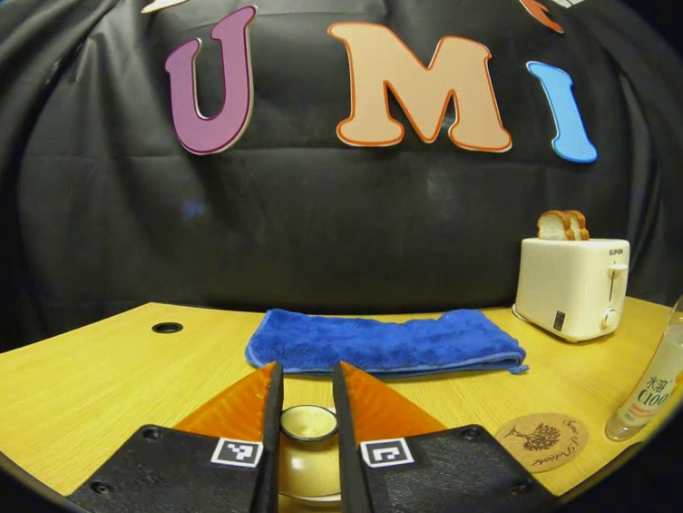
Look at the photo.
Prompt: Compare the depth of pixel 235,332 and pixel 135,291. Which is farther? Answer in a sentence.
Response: When pixel 235,332 and pixel 135,291 are compared by camera distance, the farther is pixel 135,291.

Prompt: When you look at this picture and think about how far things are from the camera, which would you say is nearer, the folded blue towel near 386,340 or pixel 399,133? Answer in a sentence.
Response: In this photo, of the folded blue towel near 386,340 and pixel 399,133, the one closer to the camera is the folded blue towel near 386,340.

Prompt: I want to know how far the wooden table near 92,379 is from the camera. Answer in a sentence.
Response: Along the camera's viewing axis, the wooden table near 92,379 is 20.3 centimeters out.

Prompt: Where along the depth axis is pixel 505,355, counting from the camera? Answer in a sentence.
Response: Pixel 505,355 appears at a camera distance of 27.3 centimeters.

